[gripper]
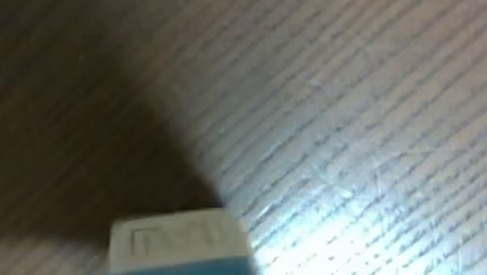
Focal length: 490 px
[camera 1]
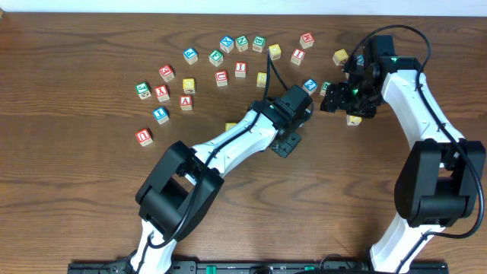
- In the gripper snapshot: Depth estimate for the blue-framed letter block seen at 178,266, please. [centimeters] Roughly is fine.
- The depth is 9 cm.
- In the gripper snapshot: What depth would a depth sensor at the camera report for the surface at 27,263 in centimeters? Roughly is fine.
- Around 12 cm.
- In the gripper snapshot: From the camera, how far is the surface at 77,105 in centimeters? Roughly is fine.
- 11 cm from the camera.
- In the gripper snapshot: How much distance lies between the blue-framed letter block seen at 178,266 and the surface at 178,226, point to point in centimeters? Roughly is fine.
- Best guess: 2 cm.
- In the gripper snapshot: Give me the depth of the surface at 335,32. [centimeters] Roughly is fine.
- Its depth is about 12 cm.
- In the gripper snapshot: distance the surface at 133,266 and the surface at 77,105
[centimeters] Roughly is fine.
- It's about 4 cm.
